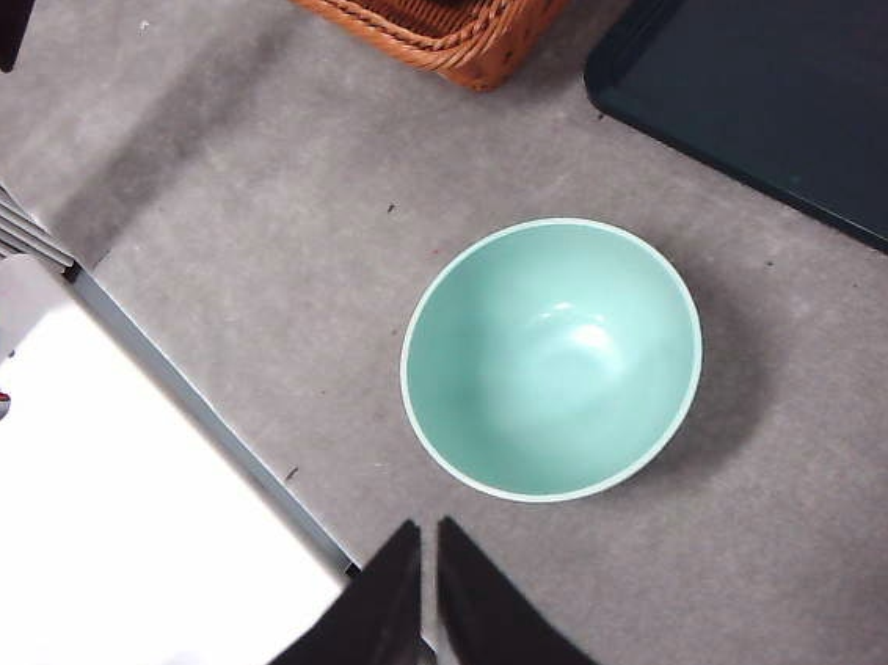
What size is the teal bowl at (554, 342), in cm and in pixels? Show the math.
Actual span ≈ 12.2 cm
Opposite edges: (402, 359), (700, 359)
Apparent span = 700 - 402 = 298 px
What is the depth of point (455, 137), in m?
0.401
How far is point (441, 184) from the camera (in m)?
0.395
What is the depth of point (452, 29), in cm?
42.0
